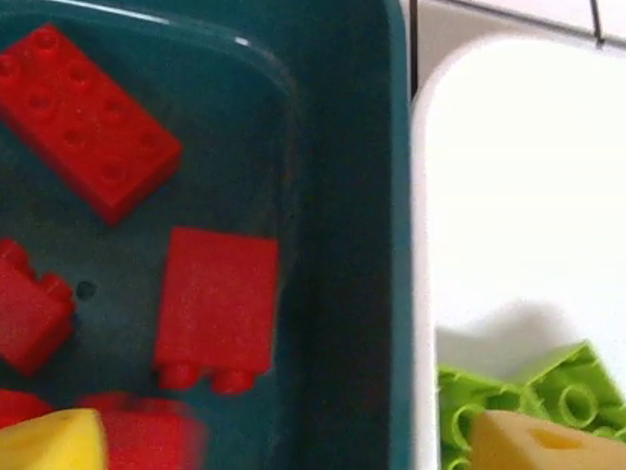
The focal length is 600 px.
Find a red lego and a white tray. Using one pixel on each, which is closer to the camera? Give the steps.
Red lego: at (61, 105), depth ≈ 19.0 cm
White tray: at (588, 180), depth ≈ 24.8 cm
Compare the depths: 19.0 < 24.8
Answer: red lego
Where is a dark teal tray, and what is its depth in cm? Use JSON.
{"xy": [242, 14], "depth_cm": 22.3}
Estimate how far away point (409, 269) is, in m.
0.150
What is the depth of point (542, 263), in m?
0.236
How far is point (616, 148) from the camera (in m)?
0.233
